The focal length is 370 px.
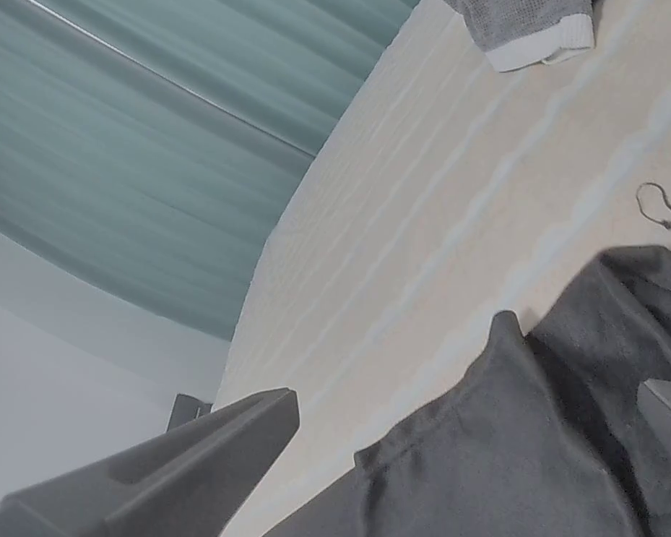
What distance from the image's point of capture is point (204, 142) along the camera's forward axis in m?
1.75

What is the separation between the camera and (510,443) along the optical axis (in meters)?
0.13

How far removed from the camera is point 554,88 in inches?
7.65

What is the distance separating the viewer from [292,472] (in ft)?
1.25

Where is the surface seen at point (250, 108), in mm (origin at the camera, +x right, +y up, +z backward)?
(-405, 681, -1610)

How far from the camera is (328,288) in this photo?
486 millimetres

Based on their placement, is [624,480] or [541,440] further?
[541,440]

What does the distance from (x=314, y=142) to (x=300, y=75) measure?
317 millimetres

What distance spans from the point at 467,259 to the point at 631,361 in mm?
137

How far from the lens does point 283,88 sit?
1529mm

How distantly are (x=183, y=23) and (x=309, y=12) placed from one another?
540mm

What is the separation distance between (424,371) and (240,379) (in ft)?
2.44

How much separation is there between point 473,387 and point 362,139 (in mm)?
604

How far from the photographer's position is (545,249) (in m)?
0.16

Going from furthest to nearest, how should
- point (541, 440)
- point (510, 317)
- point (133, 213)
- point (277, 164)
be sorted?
point (133, 213) > point (277, 164) > point (510, 317) > point (541, 440)

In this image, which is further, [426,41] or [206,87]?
[206,87]

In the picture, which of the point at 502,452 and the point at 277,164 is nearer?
the point at 502,452

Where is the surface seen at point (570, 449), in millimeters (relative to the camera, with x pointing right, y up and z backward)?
(71, -63, -102)

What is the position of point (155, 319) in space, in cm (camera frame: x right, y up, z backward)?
(-123.5, -35.9, -260.8)

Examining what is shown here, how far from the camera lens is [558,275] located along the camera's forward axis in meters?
0.15

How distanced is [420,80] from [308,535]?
0.55 metres

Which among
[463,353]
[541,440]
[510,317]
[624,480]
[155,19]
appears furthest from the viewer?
[155,19]

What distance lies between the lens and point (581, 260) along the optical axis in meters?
0.14
